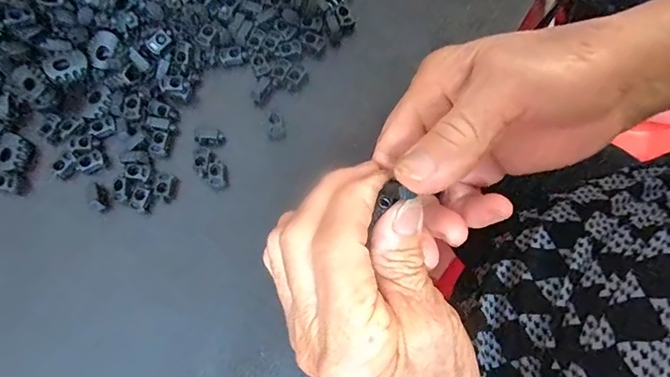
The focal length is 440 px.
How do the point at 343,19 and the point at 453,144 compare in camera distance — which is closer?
the point at 453,144

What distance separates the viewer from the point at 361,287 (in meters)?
0.157

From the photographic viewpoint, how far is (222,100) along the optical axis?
0.266m

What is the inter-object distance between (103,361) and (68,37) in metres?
0.180

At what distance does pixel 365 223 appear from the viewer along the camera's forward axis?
17.0 centimetres

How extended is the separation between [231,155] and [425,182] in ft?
0.445

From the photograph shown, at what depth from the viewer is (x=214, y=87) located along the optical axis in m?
0.267

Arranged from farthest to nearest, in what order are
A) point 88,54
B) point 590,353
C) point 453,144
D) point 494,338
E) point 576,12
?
point 576,12 > point 494,338 > point 88,54 > point 590,353 > point 453,144

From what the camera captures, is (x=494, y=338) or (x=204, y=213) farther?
(x=494, y=338)

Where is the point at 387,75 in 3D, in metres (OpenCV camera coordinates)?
(0.033, -0.071, 0.276)

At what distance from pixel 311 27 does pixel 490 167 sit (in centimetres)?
13.4

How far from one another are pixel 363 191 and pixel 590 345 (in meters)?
0.158

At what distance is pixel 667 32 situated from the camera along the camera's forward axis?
186 mm

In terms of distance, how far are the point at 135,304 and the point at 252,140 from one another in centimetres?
11.4

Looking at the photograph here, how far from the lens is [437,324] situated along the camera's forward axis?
166mm

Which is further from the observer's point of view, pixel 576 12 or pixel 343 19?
pixel 576 12

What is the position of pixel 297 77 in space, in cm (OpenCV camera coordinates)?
(-2.2, -6.5, 26.1)

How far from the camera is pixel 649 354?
198 mm

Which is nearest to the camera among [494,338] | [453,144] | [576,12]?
[453,144]

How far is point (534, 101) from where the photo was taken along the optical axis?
167mm

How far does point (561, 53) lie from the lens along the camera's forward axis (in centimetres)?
16.6

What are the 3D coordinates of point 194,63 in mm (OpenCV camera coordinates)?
(-84, -75, 263)

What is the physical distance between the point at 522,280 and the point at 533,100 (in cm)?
16.3
